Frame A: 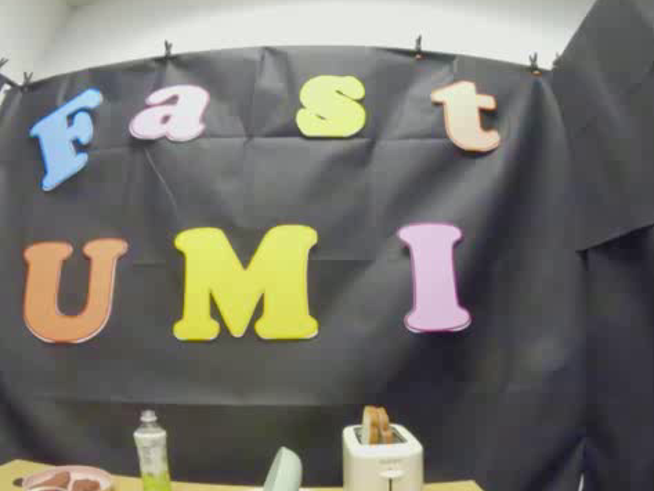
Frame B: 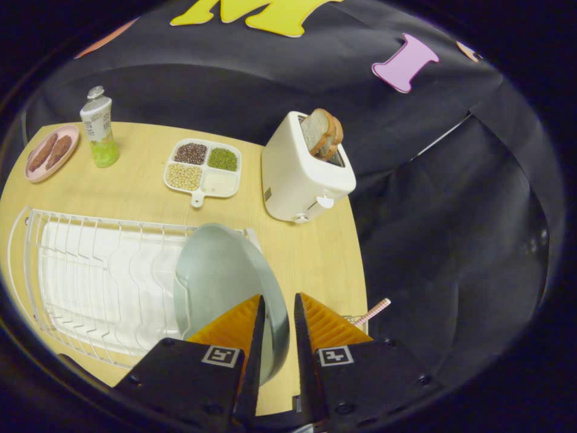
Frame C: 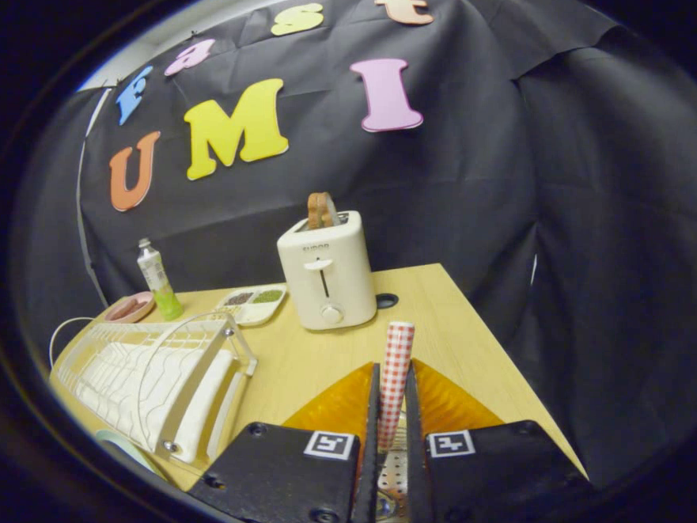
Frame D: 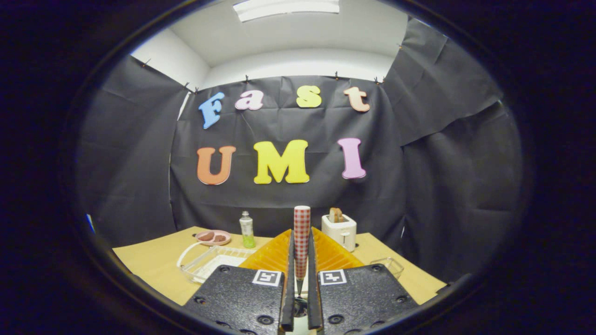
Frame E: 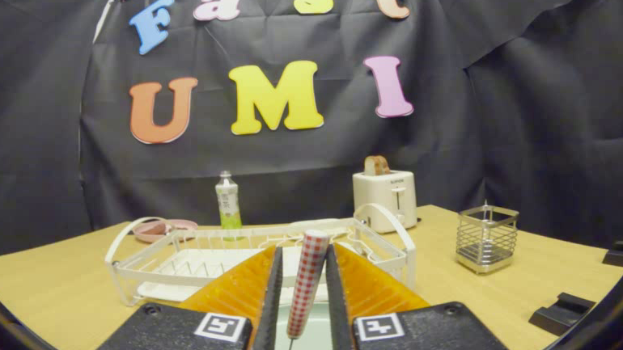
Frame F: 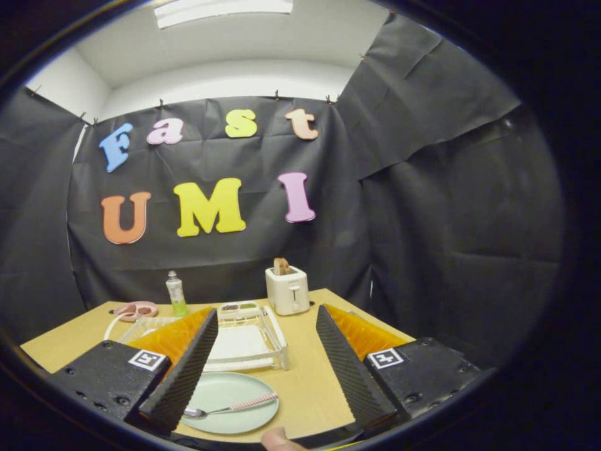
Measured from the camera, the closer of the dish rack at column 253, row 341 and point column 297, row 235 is the dish rack at column 253, row 341.
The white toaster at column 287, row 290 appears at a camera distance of 650 millimetres.
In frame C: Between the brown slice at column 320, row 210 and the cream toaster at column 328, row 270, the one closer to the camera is the cream toaster.
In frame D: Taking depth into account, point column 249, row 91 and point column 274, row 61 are 593 millimetres apart.
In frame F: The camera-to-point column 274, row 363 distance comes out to 351 millimetres.
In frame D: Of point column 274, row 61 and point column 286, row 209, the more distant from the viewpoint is point column 274, row 61.
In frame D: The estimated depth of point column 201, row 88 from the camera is 1051 millimetres.
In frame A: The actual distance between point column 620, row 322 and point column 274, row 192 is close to 923 millimetres.
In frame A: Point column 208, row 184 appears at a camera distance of 1145 millimetres.
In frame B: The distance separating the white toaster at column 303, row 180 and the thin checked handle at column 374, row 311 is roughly 283 millimetres.
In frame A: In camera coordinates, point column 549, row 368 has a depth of 988 millimetres.
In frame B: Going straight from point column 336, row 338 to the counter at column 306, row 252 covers 369 millimetres.
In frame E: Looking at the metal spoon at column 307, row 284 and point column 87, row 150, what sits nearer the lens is the metal spoon at column 307, row 284.
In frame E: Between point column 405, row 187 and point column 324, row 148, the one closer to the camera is point column 405, row 187.
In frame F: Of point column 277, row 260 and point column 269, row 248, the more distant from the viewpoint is point column 269, row 248.
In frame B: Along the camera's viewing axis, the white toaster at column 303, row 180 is 336 millimetres out.
